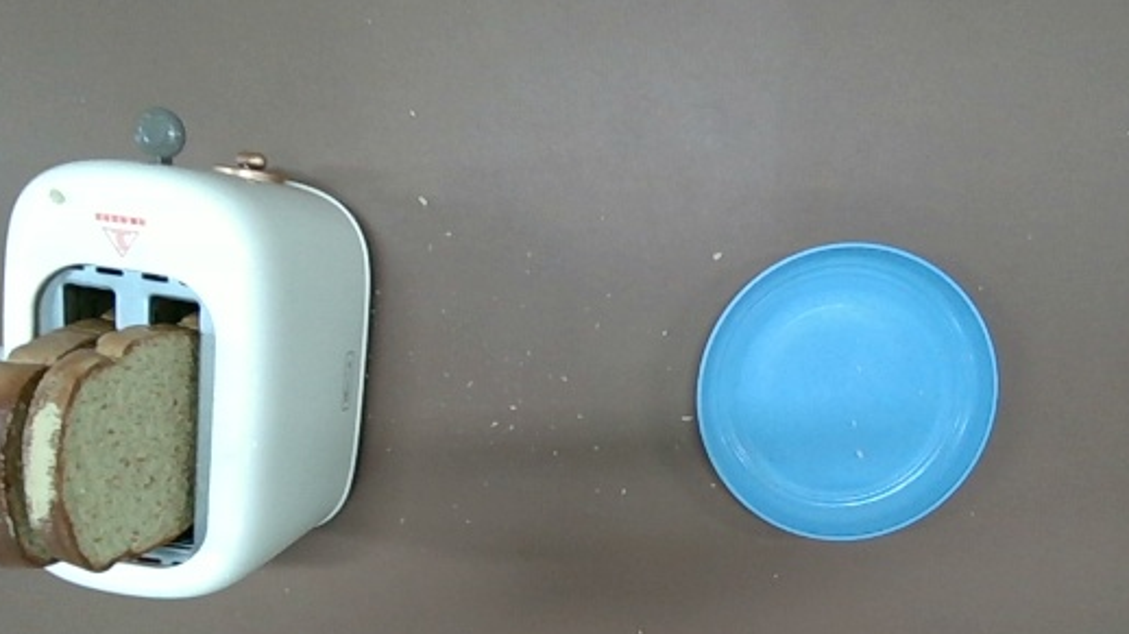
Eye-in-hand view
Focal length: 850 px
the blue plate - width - 20 cm
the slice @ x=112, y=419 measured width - 8 cm
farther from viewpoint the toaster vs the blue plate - The blue plate
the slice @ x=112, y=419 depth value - 38 cm
